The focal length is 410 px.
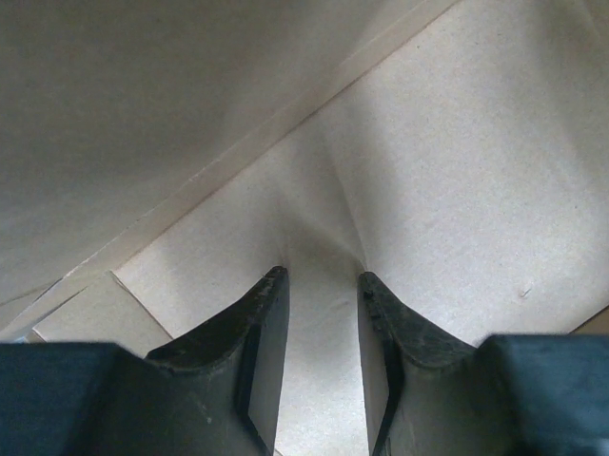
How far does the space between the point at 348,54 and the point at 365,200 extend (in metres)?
0.05

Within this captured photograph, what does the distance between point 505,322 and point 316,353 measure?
73 millimetres

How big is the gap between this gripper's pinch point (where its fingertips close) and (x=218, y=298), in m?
0.04

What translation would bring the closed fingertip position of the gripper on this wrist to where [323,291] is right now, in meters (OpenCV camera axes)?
(0.001, 0.004, -0.001)

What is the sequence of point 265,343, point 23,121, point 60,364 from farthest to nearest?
point 23,121
point 265,343
point 60,364

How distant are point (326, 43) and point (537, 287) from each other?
0.377ft

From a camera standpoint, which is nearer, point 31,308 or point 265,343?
point 265,343

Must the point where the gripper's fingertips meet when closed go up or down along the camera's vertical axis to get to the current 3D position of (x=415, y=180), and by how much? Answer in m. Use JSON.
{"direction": "up", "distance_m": 0.035}

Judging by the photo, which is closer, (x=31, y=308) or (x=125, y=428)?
(x=125, y=428)

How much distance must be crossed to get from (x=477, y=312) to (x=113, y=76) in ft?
0.49

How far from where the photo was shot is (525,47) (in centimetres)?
13.0

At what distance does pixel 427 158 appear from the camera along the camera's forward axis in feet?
0.45

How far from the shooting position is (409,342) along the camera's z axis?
0.08 m

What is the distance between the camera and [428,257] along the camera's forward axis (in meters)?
0.14

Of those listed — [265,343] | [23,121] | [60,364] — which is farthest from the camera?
[23,121]

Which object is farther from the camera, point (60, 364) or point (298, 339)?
point (298, 339)

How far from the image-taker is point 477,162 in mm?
138

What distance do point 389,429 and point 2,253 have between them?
0.14 metres

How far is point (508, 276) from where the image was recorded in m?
0.15

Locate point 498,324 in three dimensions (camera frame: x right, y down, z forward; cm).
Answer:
(7.4, 3.7, 15.1)

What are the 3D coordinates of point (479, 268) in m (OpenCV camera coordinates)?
(0.064, 0.015, 0.146)

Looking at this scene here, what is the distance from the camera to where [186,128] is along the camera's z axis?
0.14 meters

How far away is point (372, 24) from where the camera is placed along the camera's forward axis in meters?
0.13

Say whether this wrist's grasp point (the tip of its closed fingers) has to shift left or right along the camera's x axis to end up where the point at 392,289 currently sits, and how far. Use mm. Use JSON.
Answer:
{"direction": "right", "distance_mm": 26}

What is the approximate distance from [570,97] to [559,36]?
20 millimetres

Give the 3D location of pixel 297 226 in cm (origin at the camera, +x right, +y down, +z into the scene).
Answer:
(-0.2, 0.0, 14.4)

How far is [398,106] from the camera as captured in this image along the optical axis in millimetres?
134
